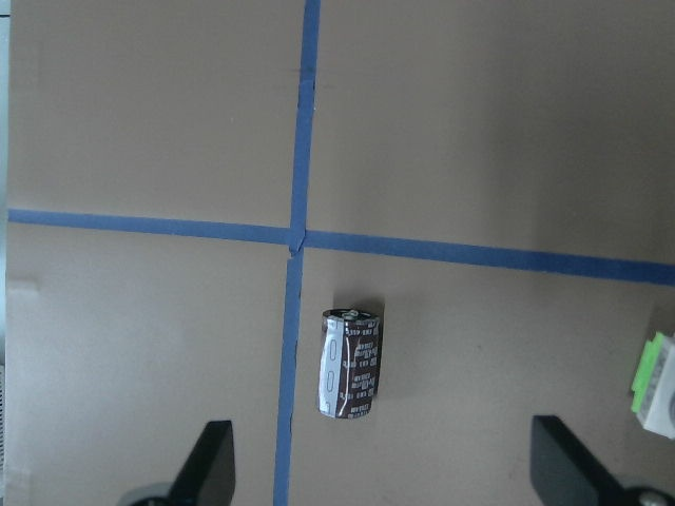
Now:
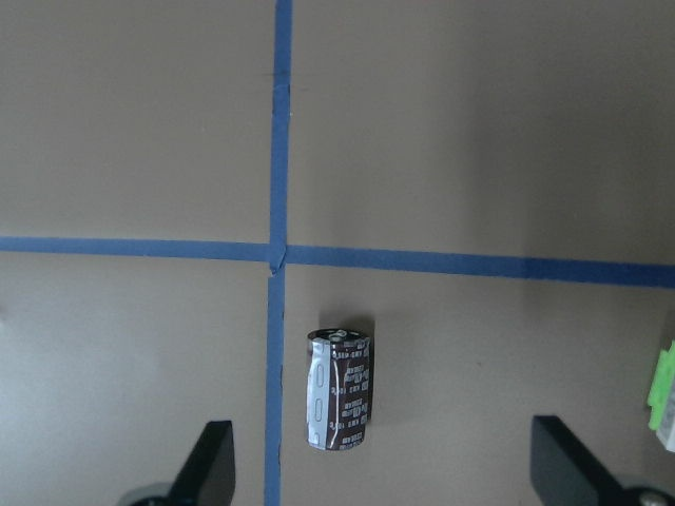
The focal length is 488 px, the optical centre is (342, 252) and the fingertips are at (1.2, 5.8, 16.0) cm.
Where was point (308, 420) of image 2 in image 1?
[320, 390]
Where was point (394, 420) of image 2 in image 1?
[399, 394]
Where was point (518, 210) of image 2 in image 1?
[526, 207]
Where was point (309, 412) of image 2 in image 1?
[321, 383]
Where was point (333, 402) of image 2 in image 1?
[343, 375]
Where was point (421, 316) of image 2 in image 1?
[428, 301]
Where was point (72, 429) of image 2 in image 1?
[98, 392]
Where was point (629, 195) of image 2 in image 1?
[627, 197]
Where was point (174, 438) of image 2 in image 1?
[194, 403]
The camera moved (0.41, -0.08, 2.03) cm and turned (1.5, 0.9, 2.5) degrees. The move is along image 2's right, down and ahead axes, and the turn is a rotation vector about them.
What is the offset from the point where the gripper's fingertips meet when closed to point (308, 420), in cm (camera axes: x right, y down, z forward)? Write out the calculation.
In image 1: (320, 390)
Lens distortion: small
Corrected for the turn = (320, 390) rotated by (-1.5, -0.9, -2.5) degrees = (318, 405)
Disparity in y = 405 − 420 = -15 px
Pixels from centre = 405 − 252 = 153 px
Depth = (focal length × move down − pixels from centre × move ahead) ÷ disparity = (488 × (-0.08) − 153 × 2.03) ÷ (-15) = (-39.04 − 310.59) ÷ (-15) = -349.63 ÷ (-15) = 23.3 cm
Right of the camera = (x − centre x) × depth ÷ focal length = (308 − 342) × 23.3 ÷ 488 = -1.6 cm
Down from the camera = (y − centre y) × depth ÷ focal length = (420 − 252) × 23.3 ÷ 488 = 8.0 cm
Offset = (right, down, depth) − fingertips = (-1.6, 8.0, 23.3) − (1.2, 5.8, 16.0) = (-2.8, 2.2, 7.3) cm
Between the fingers? no
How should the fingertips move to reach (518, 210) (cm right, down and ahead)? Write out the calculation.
In image 1: (526, 207)
Lens distortion: small
Corrected for the turn = (526, 207) rotated by (-1.5, -0.9, -2.5) degrees = (515, 212)
Disparity in x = 515 − 518 = -3 px, too small to triangulate
Estimated depth ≈ 22.0 cm
Right of the camera = (x − centre x) × depth ÷ focal length = (518 − 342) × 22.0 ÷ 488 = 7.9 cm
Down from the camera = (y − centre y) × depth ÷ focal length = (210 − 252) × 22.0 ÷ 488 = -1.9 cm
Offset = (right, down, depth) − fingertips = (7.9, -1.9, 22.0) − (1.2, 5.8, 16.0) = (6.7, -7.7, 6.0) cm
Between the fingers? no
